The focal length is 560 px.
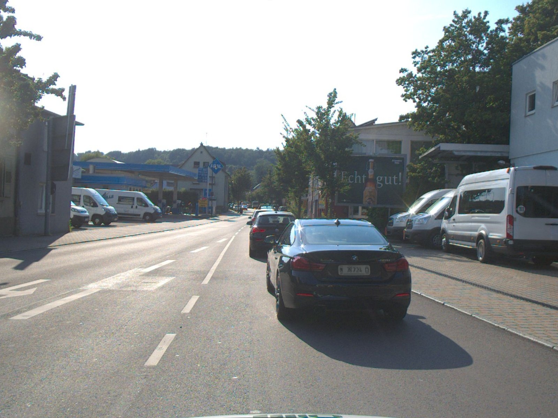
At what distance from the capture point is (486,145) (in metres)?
27.7

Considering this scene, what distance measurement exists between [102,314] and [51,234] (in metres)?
19.1

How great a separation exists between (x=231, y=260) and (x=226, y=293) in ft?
20.7

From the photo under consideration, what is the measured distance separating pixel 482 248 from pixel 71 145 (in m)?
17.4

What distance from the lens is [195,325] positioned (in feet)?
24.3

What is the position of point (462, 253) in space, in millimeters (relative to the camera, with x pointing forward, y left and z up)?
(19920, -6461, -1481)

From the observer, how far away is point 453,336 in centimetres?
685

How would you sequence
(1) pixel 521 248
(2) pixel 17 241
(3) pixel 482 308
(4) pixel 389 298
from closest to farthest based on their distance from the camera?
(4) pixel 389 298 → (3) pixel 482 308 → (1) pixel 521 248 → (2) pixel 17 241

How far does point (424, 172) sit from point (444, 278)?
18.8 m

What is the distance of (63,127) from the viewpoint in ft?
82.8

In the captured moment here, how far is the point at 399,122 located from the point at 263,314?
99.9 feet

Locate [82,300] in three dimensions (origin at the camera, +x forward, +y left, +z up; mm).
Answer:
(9367, 3294, -1468)

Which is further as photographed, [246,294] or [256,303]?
[246,294]

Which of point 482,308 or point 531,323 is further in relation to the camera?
point 482,308

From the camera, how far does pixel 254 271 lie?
1401 cm

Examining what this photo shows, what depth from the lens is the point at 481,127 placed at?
1143 inches

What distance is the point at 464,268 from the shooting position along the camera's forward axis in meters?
15.0

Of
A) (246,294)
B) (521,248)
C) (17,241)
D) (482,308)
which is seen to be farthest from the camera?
(17,241)

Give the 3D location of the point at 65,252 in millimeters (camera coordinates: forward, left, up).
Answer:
(19160, 7306, -1423)

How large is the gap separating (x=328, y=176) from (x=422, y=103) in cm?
749

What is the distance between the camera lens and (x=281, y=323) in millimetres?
7627

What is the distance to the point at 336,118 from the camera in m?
31.1

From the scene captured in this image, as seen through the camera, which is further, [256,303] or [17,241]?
[17,241]
